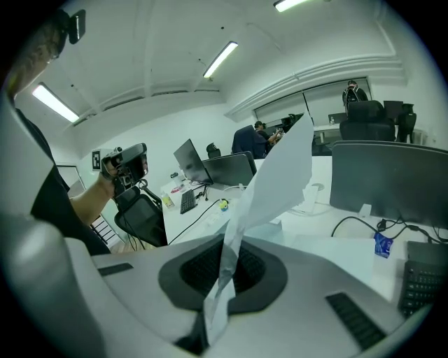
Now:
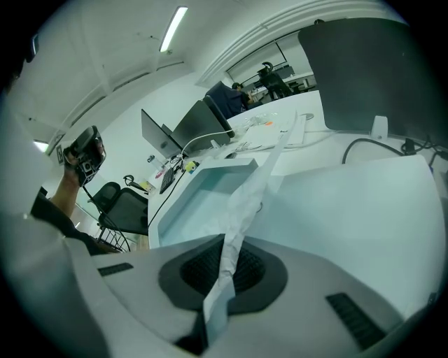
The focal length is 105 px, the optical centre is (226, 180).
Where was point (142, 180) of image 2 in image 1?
[165, 194]
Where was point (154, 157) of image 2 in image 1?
[177, 175]
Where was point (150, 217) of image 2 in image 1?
[171, 236]
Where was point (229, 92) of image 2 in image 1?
[256, 137]
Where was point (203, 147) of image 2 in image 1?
[228, 184]
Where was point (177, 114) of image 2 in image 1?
[202, 137]
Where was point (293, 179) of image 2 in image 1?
[301, 237]
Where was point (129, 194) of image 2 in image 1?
[145, 200]
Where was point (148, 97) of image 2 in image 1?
[181, 113]
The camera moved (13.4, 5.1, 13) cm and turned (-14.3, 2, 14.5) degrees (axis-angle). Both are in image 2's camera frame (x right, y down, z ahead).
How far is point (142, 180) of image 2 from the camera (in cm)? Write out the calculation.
In image 1: (165, 194)
Lens distortion: too large to triangulate
Depth ~ 71.1 cm
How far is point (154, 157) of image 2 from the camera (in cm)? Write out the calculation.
In image 1: (177, 175)
Lens distortion: too large to triangulate
Depth ~ 102.9 cm
